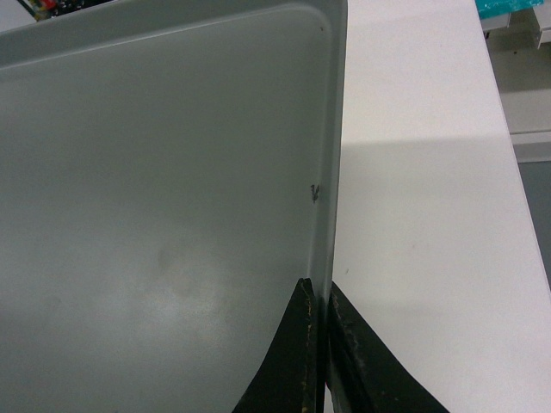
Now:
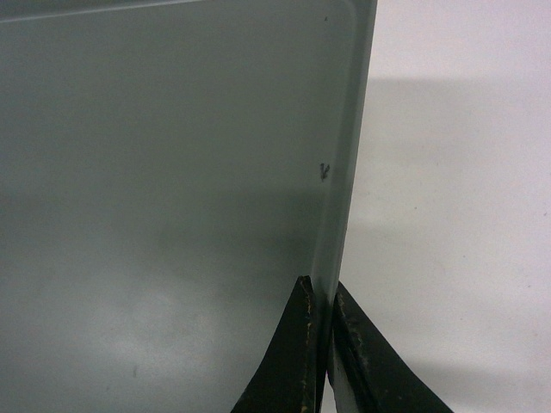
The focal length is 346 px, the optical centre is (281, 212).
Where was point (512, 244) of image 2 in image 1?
[395, 90]
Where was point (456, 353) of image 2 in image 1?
[365, 141]
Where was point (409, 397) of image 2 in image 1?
on the gripper
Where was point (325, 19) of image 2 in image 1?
out of view
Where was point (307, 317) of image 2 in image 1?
on the gripper
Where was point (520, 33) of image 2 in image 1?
out of view
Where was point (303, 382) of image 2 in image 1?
on the gripper
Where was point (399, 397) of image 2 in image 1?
on the gripper
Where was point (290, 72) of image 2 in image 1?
out of view
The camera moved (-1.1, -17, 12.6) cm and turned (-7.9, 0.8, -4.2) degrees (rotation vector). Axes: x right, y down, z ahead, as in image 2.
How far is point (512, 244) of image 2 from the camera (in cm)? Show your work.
Same point in image 1: (395, 90)
Lens distortion: small
Without the rotation = (395, 90) rotated by (7.9, -0.8, 4.2) degrees = (407, 43)
Parallax in y = 43 − 244 = -201 px
Pixels from centre = 43 − 212 = -169 px
Depth = (focal length × move down − pixels from centre × move ahead) / parallax = (346 × (-17) − (-169) × 12.6) / (-201) = (-5882 − (-2129.4)) / (-201) = -3752.6 / (-201) = 18.7 cm
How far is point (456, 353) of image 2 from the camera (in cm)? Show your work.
Same point in image 1: (365, 141)
Lens distortion: small
Without the rotation = (365, 141) rotated by (7.9, -0.8, 4.2) degrees = (370, 96)
Parallax in y = 96 − 353 = -257 px
Pixels from centre = 96 − 212 = -116 px
Depth = (focal length × move down − pixels from centre × move ahead) / parallax = (346 × (-17) − (-116) × 12.6) / (-257) = (-5882 − (-1461.6)) / (-257) = -4420.4 / (-257) = 17.2 cm
